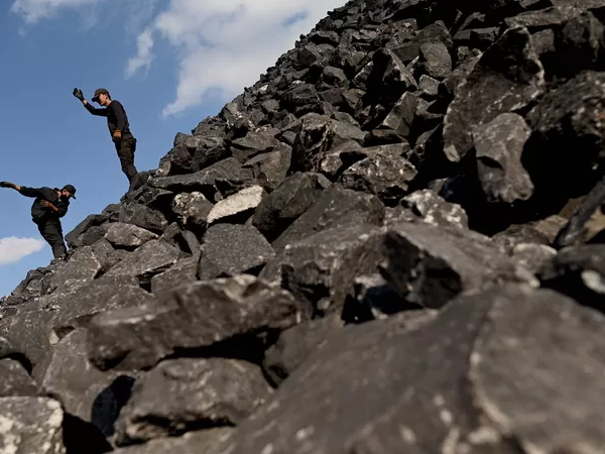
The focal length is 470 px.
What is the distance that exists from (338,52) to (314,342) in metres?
10.5

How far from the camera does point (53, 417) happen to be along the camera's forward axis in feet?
12.9

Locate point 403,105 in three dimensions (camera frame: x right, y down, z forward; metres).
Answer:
(1.63, -1.96, 7.60)

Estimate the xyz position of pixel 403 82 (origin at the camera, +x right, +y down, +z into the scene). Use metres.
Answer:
(1.85, -2.65, 8.63)

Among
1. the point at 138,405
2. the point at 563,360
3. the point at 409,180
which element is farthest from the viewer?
the point at 409,180

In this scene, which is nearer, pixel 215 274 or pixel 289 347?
pixel 289 347

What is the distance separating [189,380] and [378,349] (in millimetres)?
1440

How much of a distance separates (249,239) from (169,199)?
417cm

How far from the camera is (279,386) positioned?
10.1 ft

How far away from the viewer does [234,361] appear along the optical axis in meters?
3.51

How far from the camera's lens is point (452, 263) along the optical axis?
2.85 meters

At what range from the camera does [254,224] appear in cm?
658

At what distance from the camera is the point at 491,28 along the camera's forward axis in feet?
29.1

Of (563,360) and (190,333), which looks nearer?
(563,360)

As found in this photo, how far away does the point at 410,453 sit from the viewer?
6.15 ft

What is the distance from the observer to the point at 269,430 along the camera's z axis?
2568 millimetres

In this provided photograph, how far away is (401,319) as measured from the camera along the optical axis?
284 centimetres

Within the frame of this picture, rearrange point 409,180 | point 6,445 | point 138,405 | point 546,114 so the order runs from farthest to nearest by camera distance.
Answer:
1. point 409,180
2. point 546,114
3. point 6,445
4. point 138,405

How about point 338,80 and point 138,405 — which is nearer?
point 138,405

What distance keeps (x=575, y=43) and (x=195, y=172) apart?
6.75 meters

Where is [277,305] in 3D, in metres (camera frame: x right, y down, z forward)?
(-0.18, 0.58, 3.47)

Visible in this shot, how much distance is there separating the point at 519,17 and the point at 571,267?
5454mm

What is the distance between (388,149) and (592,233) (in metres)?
3.23
